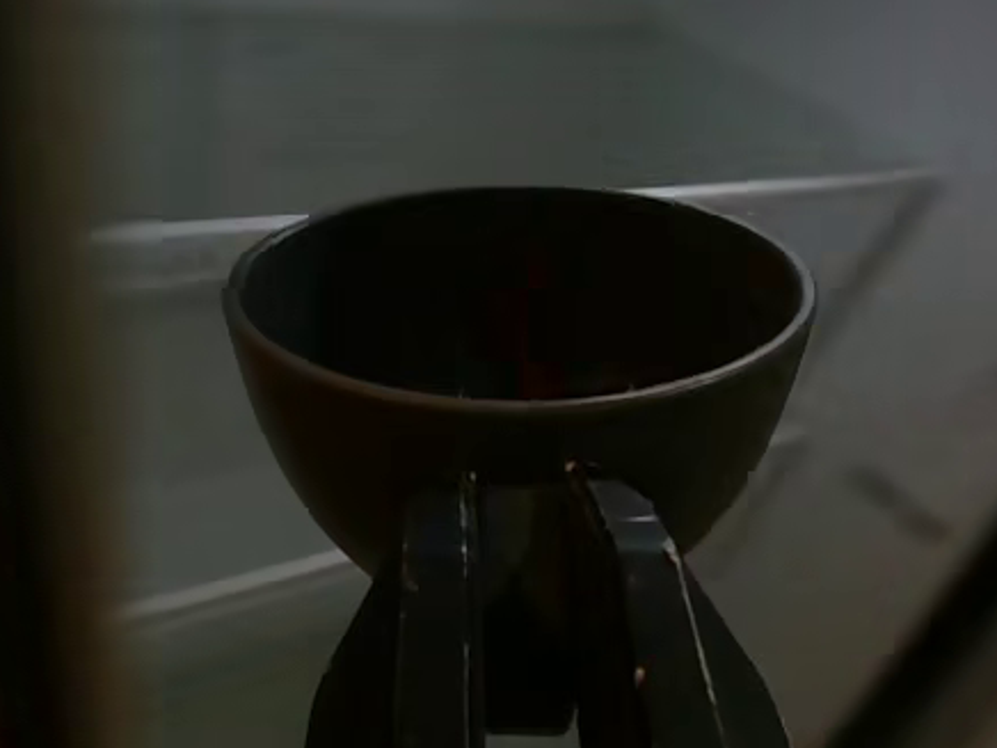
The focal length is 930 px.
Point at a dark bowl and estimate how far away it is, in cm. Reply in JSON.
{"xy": [504, 335], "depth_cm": 18.9}
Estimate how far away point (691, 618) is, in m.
0.076
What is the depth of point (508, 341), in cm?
19.0
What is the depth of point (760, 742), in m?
0.068
